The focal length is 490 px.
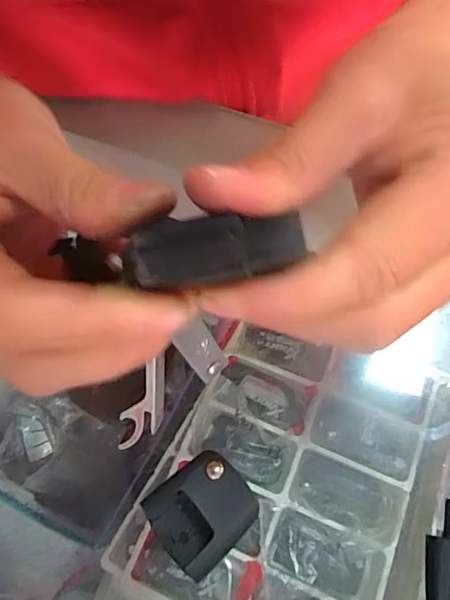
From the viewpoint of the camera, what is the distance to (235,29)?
0.240 m

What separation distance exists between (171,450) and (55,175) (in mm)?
318

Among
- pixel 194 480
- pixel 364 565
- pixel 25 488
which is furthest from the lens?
pixel 25 488

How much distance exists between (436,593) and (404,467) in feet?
0.685

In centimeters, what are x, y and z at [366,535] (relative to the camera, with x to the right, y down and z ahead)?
(10.3, 17.1, 35.8)

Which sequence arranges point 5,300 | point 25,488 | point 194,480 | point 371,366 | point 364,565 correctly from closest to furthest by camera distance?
point 5,300
point 194,480
point 364,565
point 371,366
point 25,488

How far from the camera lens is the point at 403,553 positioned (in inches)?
13.64

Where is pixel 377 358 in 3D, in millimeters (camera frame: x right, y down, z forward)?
(127, 48, 402)

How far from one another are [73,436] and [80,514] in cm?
6.9

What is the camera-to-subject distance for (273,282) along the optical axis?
107mm

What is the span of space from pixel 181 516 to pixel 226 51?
220 millimetres

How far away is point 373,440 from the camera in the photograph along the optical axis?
1.244 ft

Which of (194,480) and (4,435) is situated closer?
(194,480)

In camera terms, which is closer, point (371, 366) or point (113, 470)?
point (371, 366)

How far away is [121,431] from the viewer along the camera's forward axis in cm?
48.3

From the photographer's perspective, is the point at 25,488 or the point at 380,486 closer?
the point at 380,486

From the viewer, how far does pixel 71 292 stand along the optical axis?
0.362 feet

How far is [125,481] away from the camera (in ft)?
1.527

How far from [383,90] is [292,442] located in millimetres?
312

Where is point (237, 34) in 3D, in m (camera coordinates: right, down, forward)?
(0.006, -0.136, 0.242)

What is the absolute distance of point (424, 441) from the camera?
14.70 inches

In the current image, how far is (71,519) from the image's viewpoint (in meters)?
0.442

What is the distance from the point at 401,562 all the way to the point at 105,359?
318 millimetres
